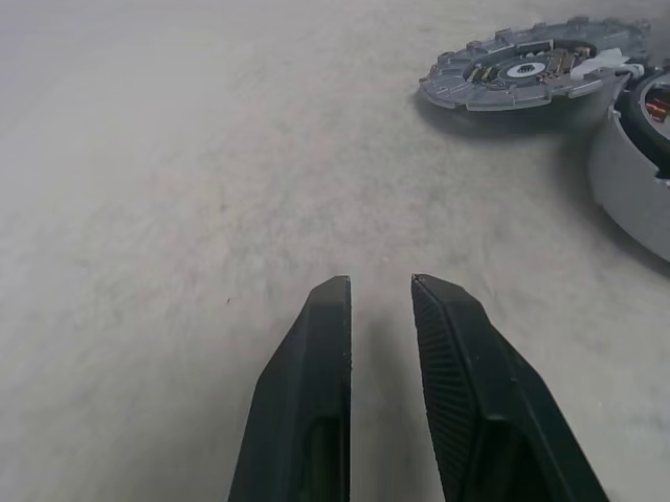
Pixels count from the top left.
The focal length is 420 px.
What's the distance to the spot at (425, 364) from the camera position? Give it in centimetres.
8.4 centimetres
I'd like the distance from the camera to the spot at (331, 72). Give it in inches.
7.9 inches
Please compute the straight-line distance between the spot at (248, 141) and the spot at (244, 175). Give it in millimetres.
21 millimetres
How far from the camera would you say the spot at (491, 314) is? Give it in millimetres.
109 millimetres
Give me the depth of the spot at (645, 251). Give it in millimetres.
115 millimetres
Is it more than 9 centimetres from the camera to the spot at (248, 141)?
yep
